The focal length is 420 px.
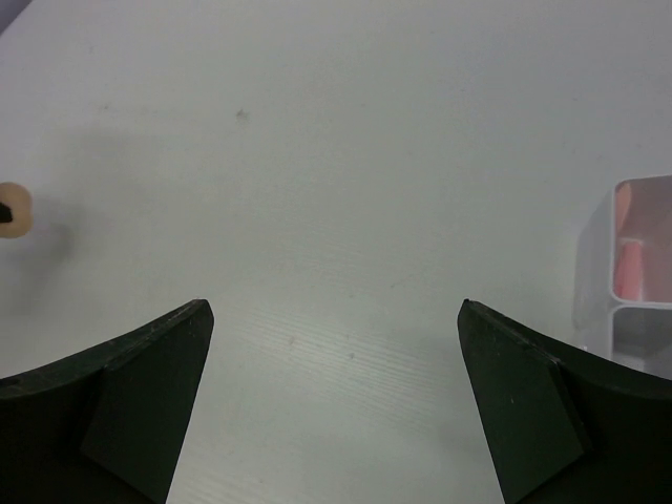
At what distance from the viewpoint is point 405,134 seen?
1.380 ft

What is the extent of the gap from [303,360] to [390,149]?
22.2 centimetres

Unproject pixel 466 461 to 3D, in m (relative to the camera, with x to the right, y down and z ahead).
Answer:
(0.095, 0.149, 0.289)

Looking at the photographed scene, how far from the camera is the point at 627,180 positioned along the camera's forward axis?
0.280 metres

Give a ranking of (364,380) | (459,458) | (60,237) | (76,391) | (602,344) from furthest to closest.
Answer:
(60,237) > (364,380) > (459,458) > (602,344) > (76,391)

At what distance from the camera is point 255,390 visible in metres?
0.336

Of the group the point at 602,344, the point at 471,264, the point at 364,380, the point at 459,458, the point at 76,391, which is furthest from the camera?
the point at 471,264

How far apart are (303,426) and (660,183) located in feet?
1.000

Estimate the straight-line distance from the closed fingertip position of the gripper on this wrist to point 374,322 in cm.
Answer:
20.0

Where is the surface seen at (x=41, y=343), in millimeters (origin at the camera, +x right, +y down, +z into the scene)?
(-277, 89, 389)

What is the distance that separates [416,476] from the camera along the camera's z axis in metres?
0.290

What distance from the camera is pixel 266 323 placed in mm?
359

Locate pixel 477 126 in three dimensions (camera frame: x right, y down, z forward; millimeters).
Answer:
(144, -123, 410)

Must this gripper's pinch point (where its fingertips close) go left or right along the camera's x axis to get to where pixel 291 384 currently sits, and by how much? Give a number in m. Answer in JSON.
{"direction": "left", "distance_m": 0.033}

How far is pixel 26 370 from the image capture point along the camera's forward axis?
38.0cm

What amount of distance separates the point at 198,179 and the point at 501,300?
32.2 cm

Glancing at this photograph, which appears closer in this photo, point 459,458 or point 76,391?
point 76,391

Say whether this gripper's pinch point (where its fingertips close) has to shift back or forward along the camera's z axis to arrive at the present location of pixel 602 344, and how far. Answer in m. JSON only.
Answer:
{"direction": "forward", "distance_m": 0.101}

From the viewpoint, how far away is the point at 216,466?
316 millimetres

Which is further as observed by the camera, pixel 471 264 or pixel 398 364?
pixel 471 264

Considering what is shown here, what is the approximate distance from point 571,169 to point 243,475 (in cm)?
37.9

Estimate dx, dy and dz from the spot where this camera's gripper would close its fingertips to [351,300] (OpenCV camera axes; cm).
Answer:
(1.6, 2.2, 20.5)

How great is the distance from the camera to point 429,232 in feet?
1.211

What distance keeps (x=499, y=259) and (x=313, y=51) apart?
13.12 inches

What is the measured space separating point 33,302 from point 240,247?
0.725 feet

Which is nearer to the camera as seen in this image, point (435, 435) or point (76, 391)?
point (76, 391)

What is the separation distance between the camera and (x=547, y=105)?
0.406 meters
